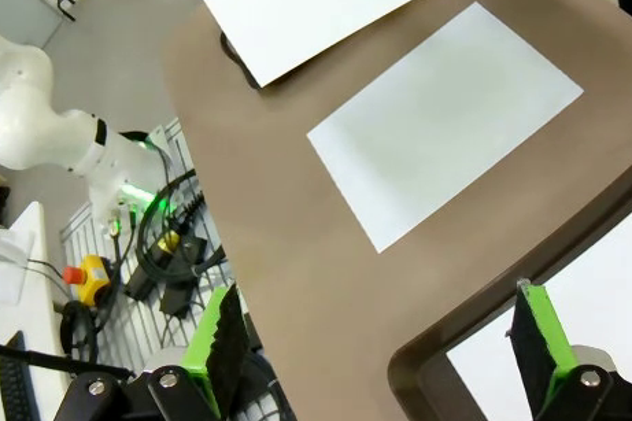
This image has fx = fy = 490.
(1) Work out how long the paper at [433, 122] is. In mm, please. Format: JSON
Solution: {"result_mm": 292}
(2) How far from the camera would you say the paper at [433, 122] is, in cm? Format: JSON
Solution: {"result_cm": 59.0}
